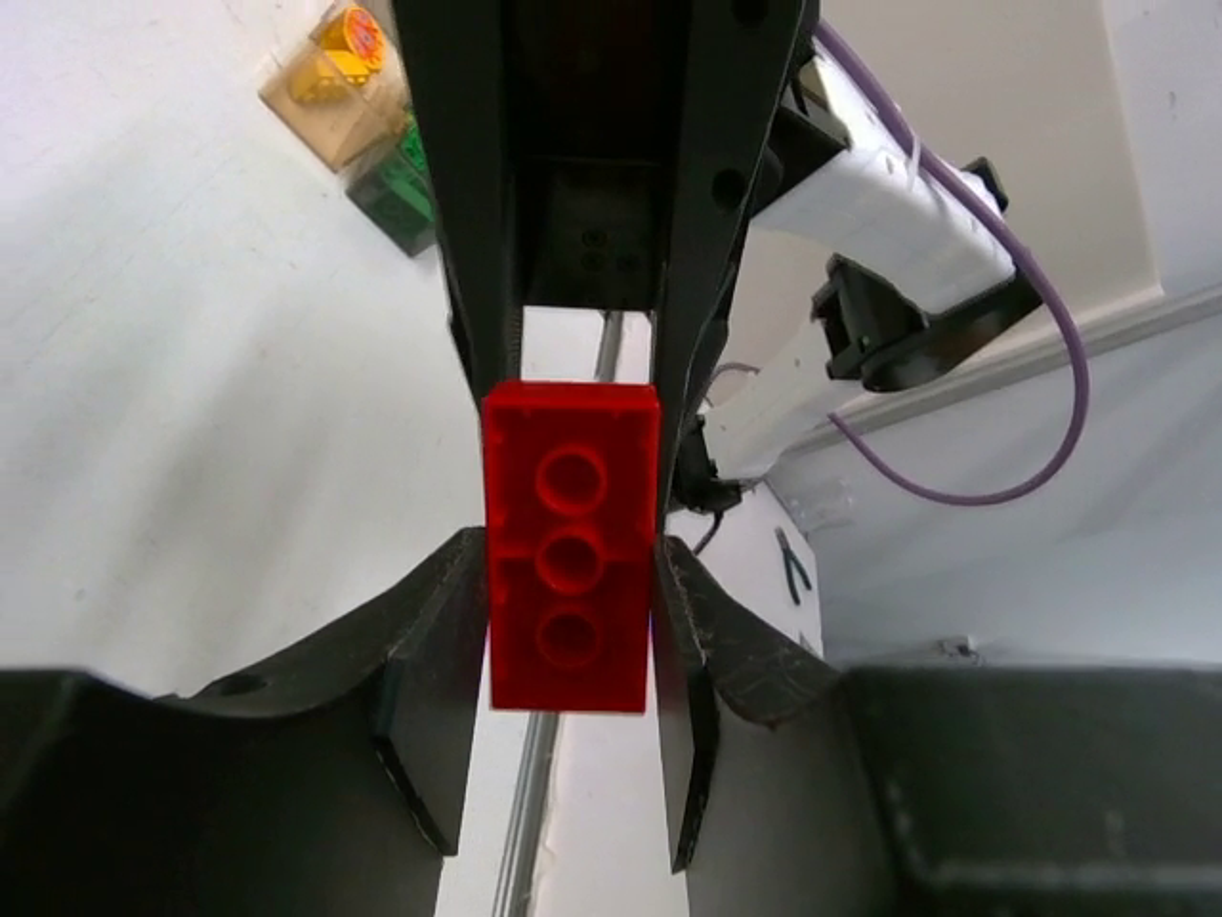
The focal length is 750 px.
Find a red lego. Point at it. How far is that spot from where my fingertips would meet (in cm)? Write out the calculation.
Where the fingertips would meet: pixel (569, 550), depth ≈ 14.9 cm
Red lego: pixel (569, 447), depth ≈ 13.1 cm
Ahead = object depth - fingertip depth = 13.1 - 14.9 = -1.8 cm
Right of the fingertips ≈ 0.1 cm
Down from the fingertips ≈ -2.0 cm
Straight-line distance = sqrt(ahead^2 + right^2 + down^2) = sqrt((-1.8)^2 + 0.1^2 + (-2.0)^2) = 2.7 cm
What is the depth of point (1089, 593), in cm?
138.1
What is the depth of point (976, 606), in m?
1.464
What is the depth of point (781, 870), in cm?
5.5
